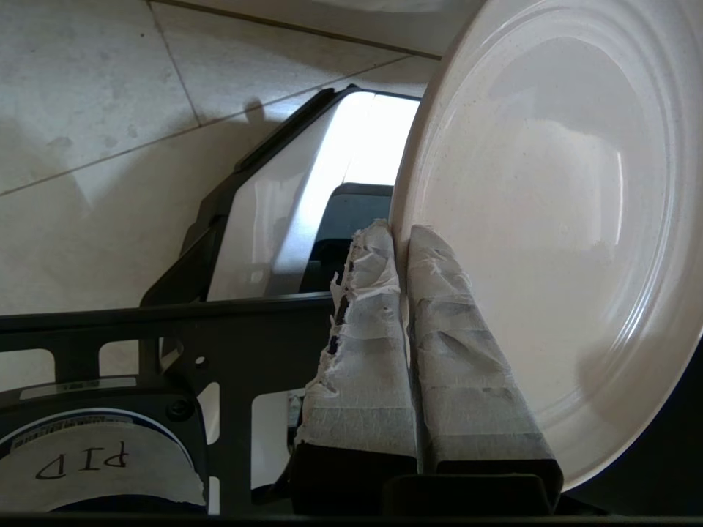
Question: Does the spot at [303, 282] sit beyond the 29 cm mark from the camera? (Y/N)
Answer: Y

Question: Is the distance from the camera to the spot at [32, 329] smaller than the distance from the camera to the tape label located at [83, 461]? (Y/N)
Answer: N

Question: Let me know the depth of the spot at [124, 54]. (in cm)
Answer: 56.0 cm or so.

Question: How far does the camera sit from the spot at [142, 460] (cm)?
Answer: 17.0 cm from the camera.

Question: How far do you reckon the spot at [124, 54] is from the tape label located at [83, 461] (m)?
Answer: Roughly 0.534 m.

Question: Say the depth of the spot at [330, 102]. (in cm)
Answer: Close to 45.6 cm.

